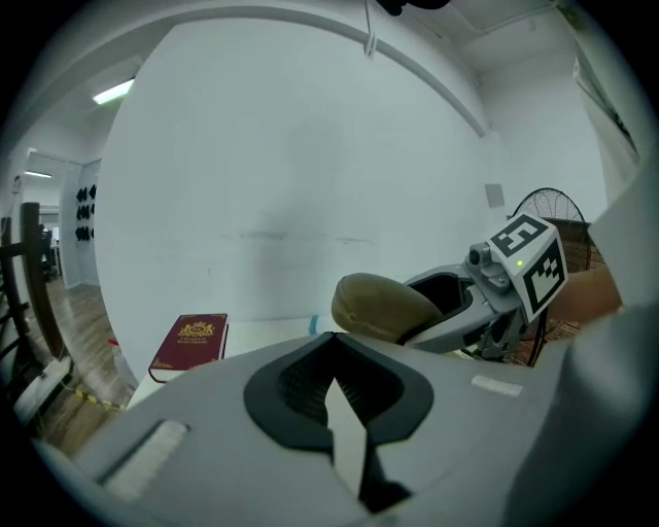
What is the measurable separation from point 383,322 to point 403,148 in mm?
713

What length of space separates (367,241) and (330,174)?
0.862 feet

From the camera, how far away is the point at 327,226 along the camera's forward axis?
49.1 cm

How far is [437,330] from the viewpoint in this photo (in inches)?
4.58

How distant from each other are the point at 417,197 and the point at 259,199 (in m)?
0.624

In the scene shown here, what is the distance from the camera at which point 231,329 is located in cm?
39.2

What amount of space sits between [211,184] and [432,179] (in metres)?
0.891

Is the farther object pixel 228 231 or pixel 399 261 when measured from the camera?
pixel 399 261

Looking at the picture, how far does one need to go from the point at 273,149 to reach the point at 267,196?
5.65 inches

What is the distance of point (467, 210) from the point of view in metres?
0.789

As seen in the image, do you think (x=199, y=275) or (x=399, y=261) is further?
(x=399, y=261)

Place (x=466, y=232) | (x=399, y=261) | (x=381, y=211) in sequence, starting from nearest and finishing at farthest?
1. (x=381, y=211)
2. (x=399, y=261)
3. (x=466, y=232)

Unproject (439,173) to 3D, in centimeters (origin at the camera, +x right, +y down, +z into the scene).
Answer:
(54.9, -44.7, 63.0)

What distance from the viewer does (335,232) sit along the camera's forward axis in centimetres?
50.3

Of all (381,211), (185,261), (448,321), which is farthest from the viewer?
(381,211)

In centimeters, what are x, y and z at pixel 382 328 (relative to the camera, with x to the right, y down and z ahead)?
(4.6, 6.0, 12.6)

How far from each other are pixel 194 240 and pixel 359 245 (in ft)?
1.729

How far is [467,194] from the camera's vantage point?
30.09 inches

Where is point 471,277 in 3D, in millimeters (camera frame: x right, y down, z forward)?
(163, 19, 143)

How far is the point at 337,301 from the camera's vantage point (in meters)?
0.141

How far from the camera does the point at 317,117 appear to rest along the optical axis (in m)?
0.400

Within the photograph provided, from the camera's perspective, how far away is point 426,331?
0.122m

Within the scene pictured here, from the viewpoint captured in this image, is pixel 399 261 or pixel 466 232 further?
pixel 466 232
